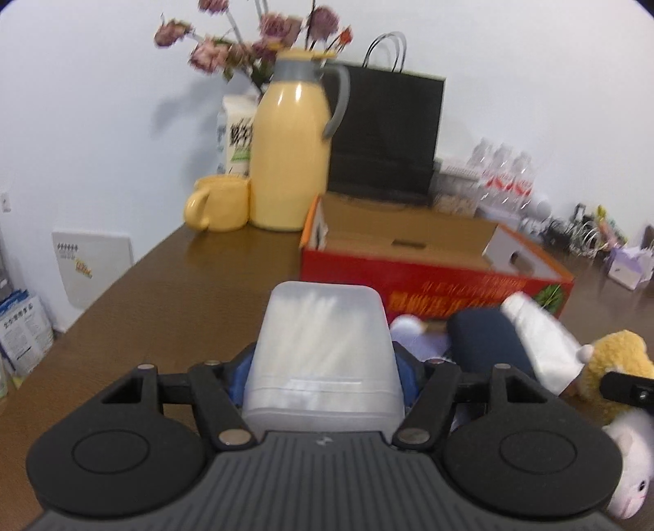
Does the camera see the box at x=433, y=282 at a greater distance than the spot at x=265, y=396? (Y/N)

Y

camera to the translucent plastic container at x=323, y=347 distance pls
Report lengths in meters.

0.116 m

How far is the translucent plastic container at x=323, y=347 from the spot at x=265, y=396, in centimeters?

3.1 cm

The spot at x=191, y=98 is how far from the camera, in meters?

0.639 m

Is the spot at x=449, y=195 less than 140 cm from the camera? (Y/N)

Y

